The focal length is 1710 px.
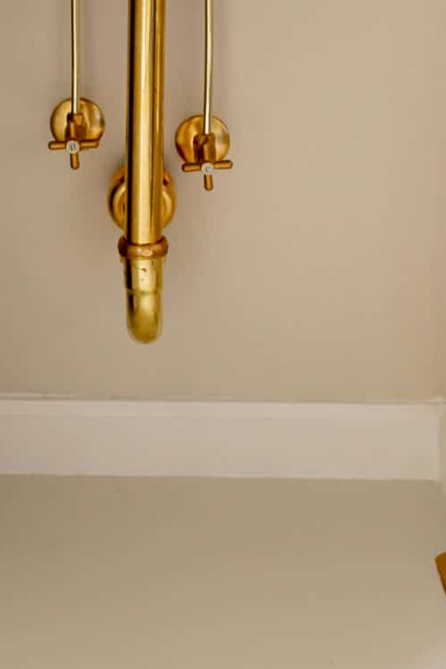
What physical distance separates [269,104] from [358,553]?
490 mm

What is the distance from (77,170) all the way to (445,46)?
423mm

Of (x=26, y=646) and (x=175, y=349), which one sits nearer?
(x=26, y=646)

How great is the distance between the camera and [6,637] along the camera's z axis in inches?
63.5

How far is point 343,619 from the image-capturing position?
5.47 feet

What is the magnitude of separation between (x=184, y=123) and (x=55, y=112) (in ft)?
0.46

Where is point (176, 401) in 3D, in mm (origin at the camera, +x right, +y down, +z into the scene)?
(-53, 76, 1953)

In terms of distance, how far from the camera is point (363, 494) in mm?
1935

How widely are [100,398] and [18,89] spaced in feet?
1.20

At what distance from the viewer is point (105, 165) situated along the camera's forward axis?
1876 mm

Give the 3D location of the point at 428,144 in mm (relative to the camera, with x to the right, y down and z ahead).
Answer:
(226, -210, 1886)

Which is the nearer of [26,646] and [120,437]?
[26,646]

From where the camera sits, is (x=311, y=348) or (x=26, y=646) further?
(x=311, y=348)

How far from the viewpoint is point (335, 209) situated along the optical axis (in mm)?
1904

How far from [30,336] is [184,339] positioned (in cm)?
18

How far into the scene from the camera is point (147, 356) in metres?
1.94

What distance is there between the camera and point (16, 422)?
76.3 inches

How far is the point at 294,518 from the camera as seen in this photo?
1873 millimetres

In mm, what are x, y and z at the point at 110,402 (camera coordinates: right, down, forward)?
(-128, 77, 1943)

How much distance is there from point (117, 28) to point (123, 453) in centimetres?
48

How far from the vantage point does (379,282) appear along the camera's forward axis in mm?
1930
